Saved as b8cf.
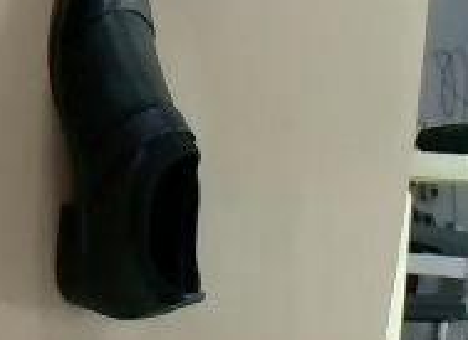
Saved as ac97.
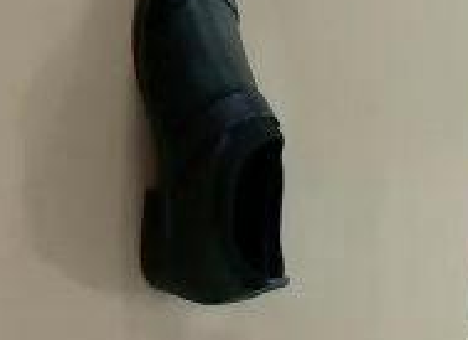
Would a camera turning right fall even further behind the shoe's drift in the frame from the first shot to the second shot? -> no
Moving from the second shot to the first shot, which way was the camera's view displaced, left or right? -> right
